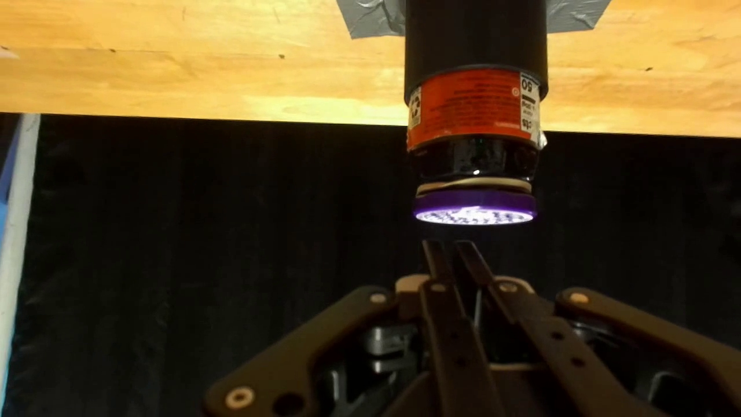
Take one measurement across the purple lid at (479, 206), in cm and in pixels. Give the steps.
Physical size ≈ 5.8 cm
Edge pixels: (414, 206), (535, 206)
Size in pixels = 535 - 414 = 121 px
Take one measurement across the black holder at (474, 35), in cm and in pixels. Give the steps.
Physical size ≈ 7.4 cm
Edge pixels: (404, 50), (546, 50)
Size in pixels = 546 - 404 = 142 px
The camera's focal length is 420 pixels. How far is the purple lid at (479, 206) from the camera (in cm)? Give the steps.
Depth = focal length · physical size / size in pixels = 420 · 5.8 / 121 = 20.1 cm
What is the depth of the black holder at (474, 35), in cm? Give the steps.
Depth = focal length · physical size / size in pixels = 420 · 7.4 / 142 = 21.9 cm
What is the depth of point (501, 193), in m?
0.202
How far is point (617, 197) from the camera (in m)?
0.739
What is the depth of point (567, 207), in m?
0.736
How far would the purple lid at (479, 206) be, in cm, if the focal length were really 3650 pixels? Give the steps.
Depth = focal length · physical size / size in pixels = 3650 · 5.8 / 121 = 175.0 cm
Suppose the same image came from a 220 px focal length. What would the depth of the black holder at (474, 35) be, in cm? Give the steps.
Depth = focal length · physical size / size in pixels = 220 · 7.4 / 142 = 11.5 cm
